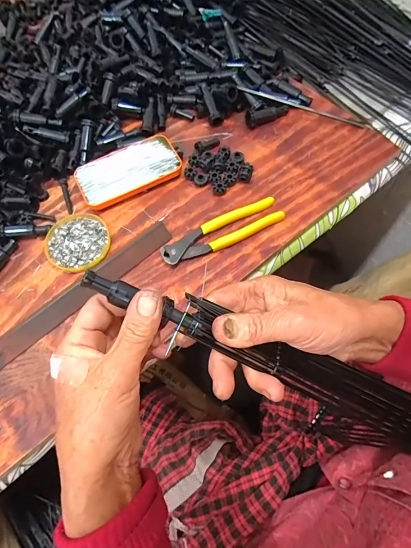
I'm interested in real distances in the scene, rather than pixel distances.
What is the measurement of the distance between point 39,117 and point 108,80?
120mm

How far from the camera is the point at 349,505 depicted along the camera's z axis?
320 mm

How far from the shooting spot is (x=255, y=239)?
444 mm

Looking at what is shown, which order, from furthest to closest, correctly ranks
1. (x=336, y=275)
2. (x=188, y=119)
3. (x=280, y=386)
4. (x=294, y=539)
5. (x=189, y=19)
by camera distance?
(x=336, y=275) → (x=189, y=19) → (x=188, y=119) → (x=294, y=539) → (x=280, y=386)

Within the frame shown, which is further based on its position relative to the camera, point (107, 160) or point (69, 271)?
point (107, 160)

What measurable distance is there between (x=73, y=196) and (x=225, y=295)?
1.085 feet

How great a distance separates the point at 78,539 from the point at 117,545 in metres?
0.024

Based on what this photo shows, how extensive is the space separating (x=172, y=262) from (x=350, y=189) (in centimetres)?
26.8

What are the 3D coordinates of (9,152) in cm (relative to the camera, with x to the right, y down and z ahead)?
(-27.4, -16.9, 47.7)

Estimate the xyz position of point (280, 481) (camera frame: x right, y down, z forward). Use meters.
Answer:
(0.090, 0.248, 0.401)

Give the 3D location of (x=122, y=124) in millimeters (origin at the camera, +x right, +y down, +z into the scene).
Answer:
(-133, -239, 549)

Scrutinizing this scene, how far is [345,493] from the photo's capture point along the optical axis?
1.076 feet

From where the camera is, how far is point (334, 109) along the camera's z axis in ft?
1.740

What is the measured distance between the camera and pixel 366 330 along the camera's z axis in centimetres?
25.3

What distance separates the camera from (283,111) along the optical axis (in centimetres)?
54.4

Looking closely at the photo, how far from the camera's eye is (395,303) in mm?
273

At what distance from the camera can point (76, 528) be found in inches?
7.70

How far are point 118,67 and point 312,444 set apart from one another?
2.047 feet

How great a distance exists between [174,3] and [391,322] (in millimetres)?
681

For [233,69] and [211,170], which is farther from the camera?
[233,69]

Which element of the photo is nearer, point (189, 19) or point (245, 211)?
point (245, 211)

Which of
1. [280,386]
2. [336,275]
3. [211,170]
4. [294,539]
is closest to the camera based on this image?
[280,386]

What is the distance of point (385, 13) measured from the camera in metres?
0.583
